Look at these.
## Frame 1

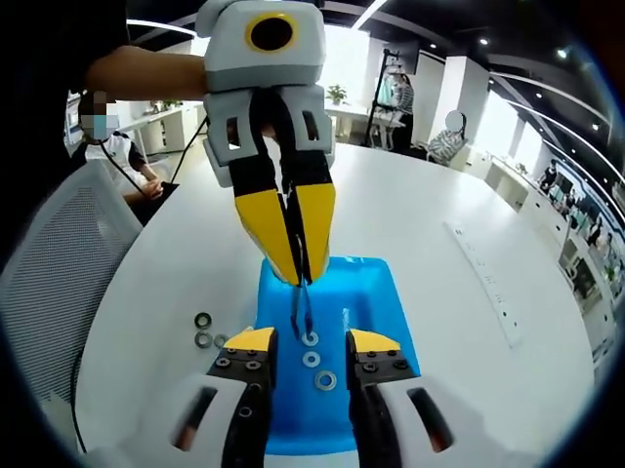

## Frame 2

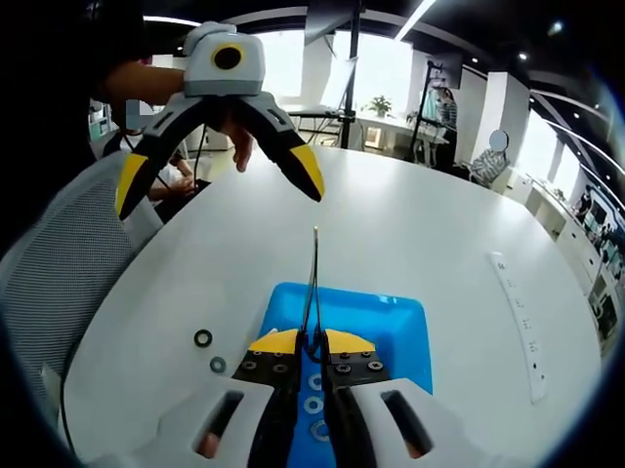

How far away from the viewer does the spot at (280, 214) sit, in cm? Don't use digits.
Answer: thirty-three centimetres
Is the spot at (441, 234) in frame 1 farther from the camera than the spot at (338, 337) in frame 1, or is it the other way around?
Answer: the spot at (441, 234) in frame 1
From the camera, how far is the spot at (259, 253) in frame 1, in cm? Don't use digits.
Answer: twenty-six centimetres
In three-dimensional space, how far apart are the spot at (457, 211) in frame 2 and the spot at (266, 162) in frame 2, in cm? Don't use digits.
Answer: fifty centimetres
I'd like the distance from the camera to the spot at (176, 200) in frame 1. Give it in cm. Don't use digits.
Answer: thirty-three centimetres
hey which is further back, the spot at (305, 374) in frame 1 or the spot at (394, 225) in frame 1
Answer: the spot at (394, 225) in frame 1
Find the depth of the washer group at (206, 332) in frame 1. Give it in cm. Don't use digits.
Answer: seventeen centimetres
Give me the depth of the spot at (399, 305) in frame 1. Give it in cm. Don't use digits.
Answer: sixteen centimetres
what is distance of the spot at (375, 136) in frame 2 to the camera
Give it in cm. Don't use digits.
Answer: three hundred nineteen centimetres
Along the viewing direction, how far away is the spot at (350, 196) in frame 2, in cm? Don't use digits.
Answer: thirty-nine centimetres
